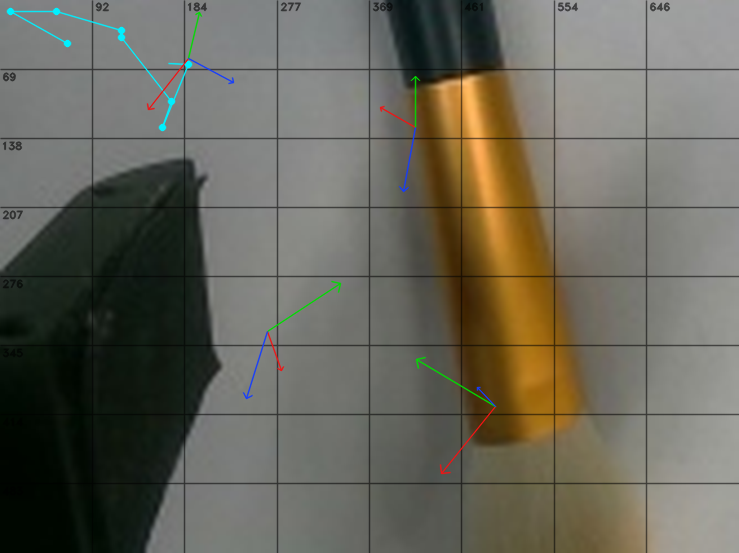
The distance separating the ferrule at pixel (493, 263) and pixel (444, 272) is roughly 0.6 centimetres.
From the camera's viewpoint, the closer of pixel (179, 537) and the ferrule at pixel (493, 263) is the ferrule at pixel (493, 263).
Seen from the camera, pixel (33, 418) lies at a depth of 7.0 centimetres.
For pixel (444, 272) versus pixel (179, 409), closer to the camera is pixel (179, 409).
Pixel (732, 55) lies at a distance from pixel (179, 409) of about 8.2 centimetres.
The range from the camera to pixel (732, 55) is 12.2 centimetres.
